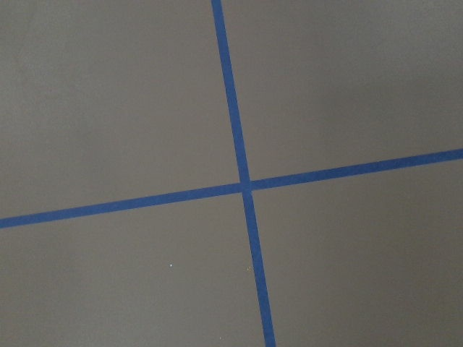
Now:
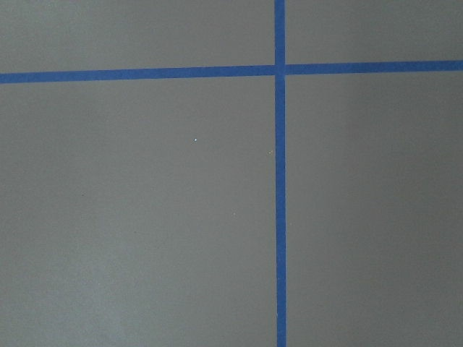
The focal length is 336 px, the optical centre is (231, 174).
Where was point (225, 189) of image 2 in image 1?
[207, 313]
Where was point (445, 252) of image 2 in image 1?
out of view
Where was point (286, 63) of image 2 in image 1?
[251, 179]
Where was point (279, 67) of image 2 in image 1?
[245, 184]
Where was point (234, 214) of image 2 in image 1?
[220, 338]
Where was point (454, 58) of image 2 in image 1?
[413, 154]
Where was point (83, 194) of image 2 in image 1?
[63, 336]
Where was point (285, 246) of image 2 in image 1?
out of view
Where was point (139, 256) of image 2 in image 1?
out of view
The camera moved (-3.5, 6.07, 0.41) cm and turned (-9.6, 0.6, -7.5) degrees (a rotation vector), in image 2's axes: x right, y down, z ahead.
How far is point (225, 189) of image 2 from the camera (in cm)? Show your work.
Match in image 1: (207, 313)
Lens distortion: small
With the camera's turn undone = (207, 313) rotated by (9.6, -0.6, 7.5) degrees = (191, 247)
Shift in y = 247 - 189 = 58 px
Pixels from centre = 247 - 174 = 73 px
Depth = (focal length * move down - pixels from centre * move ahead) / shift = (336 * 6.07 - 73 * 0.41) / 58 = (2039.52 - 29.93) / 58 = 2009.59 / 58 = 34.6 cm
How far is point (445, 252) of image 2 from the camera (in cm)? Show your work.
Match in image 1: out of view, so can't triangulate
Depth ≈ 34.6 cm
